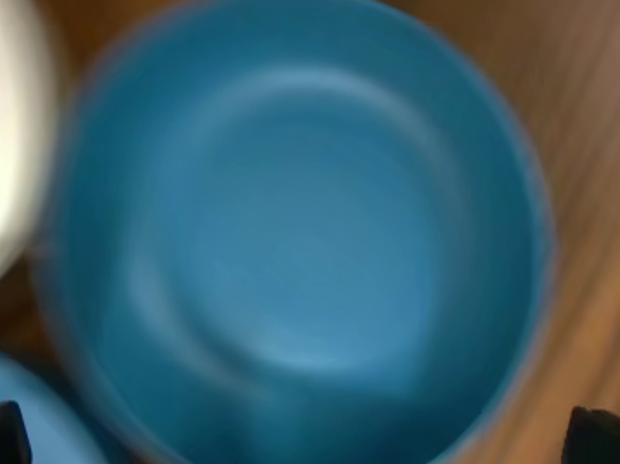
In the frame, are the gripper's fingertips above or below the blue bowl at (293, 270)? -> Below.
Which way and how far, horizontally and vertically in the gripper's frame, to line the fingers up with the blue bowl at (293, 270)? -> 0.9 cm left and 5.6 cm down.
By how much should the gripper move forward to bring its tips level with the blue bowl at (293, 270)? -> Roughly 15.5 cm.
